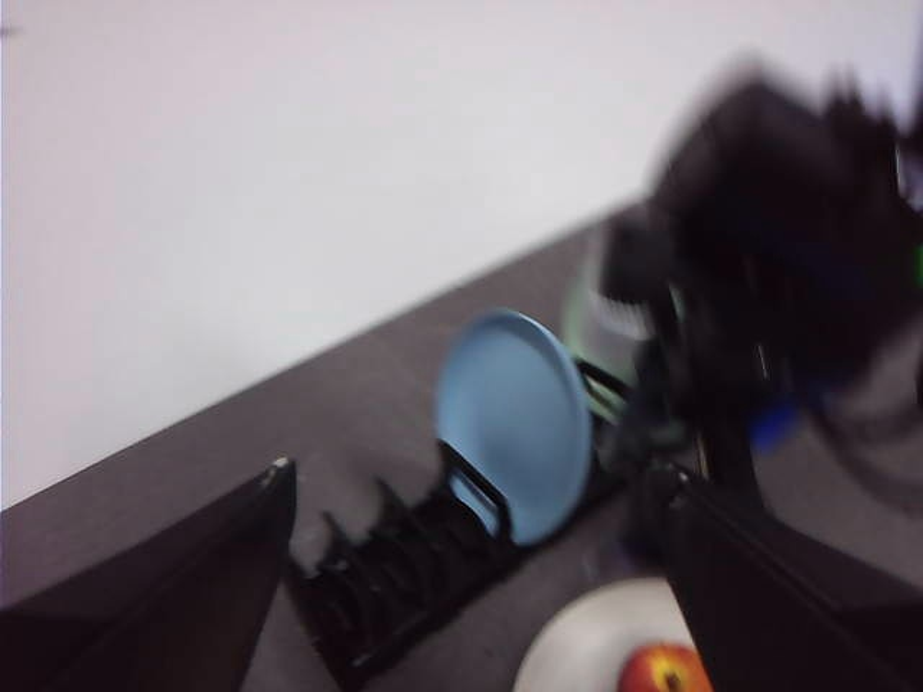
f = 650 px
whats the distance gripper tips -> the apple at pixel (x=661, y=666)
Answer in inches. Answer in JSON. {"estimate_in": 13.3}
